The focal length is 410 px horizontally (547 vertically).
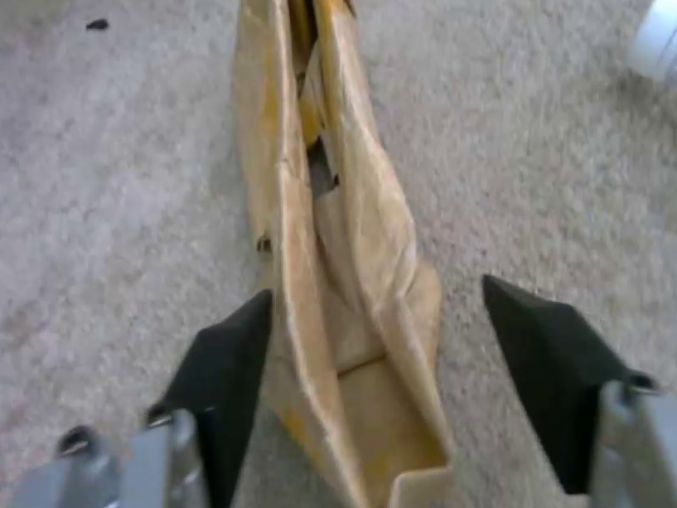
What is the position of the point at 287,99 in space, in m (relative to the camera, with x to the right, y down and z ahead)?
(-0.017, -0.038, 0.136)

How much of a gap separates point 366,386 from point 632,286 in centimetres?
11.8

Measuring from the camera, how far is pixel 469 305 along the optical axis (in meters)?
0.160

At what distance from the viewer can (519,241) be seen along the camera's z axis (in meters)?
0.169

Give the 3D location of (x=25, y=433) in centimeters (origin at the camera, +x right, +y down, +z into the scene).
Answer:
(-11.2, 4.8, 14.6)

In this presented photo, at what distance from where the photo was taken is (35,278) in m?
0.171

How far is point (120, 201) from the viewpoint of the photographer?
0.184m

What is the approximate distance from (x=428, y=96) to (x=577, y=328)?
0.435ft

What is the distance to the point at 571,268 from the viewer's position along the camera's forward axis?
0.164 m

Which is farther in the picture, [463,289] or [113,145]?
[113,145]

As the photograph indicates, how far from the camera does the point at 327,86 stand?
0.459ft

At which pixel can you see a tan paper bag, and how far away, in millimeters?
(340, 261), 132 millimeters

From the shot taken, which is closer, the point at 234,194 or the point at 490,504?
the point at 490,504

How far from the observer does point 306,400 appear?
0.107m

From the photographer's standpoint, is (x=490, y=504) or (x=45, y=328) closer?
(x=490, y=504)

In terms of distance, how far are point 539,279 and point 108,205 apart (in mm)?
186

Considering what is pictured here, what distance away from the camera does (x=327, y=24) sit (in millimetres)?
142

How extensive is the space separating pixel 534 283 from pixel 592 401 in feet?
0.295
